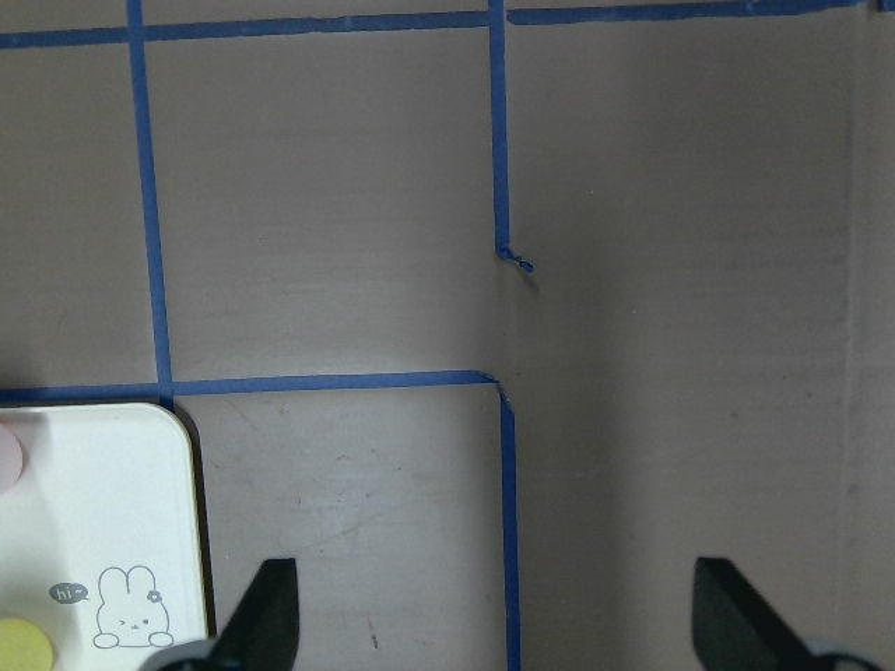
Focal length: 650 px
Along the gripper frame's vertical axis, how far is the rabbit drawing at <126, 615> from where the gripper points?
down by 18.0 centimeters
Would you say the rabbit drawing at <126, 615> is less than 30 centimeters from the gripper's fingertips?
no
